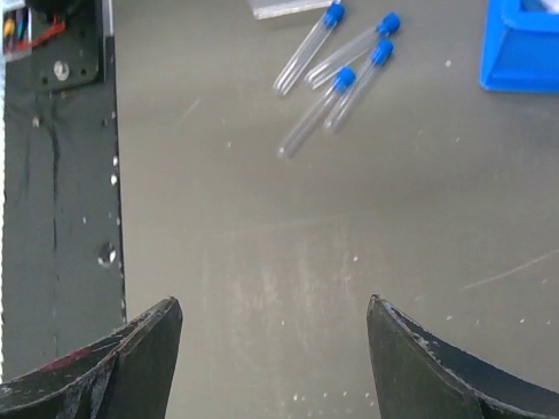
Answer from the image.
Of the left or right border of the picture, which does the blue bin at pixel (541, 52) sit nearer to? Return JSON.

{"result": "right"}

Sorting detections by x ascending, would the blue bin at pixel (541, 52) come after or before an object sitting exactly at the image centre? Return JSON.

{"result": "after"}

